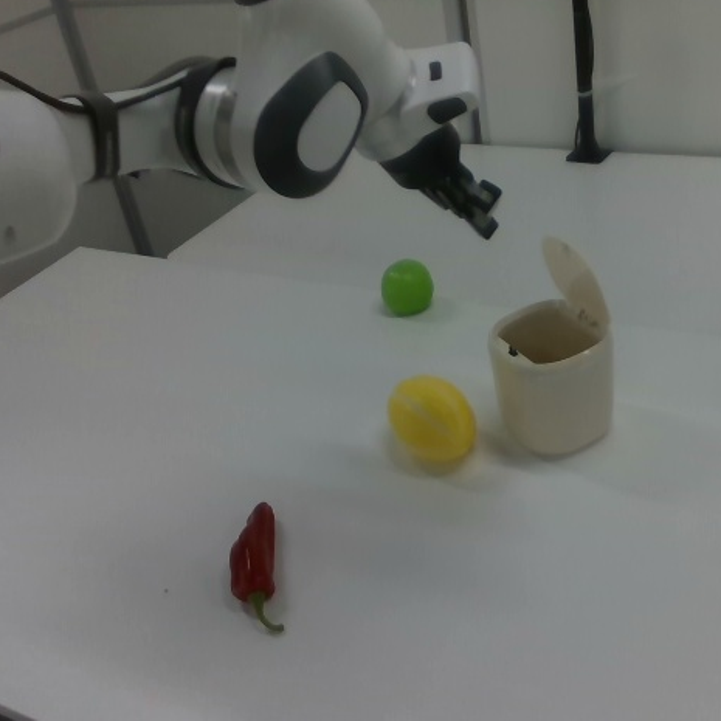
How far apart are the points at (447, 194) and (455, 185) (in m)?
0.026
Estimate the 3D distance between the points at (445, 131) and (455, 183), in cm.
5.1
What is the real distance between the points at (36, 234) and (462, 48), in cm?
39.3
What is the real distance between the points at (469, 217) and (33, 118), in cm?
45.4
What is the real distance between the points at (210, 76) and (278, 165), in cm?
10.7
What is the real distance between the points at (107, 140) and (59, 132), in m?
0.131
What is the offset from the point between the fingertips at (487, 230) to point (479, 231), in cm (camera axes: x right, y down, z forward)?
-0.8, 0.4, -1.7
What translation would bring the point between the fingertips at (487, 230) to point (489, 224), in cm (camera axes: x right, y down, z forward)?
0.1, -0.3, -2.2
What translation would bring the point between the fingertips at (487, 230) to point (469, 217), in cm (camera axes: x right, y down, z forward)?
-2.0, -0.6, -4.7
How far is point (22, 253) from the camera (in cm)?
57.6
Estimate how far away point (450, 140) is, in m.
0.846
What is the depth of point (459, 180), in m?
0.869
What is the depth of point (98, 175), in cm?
71.3
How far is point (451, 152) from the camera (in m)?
0.850
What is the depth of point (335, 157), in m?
0.724
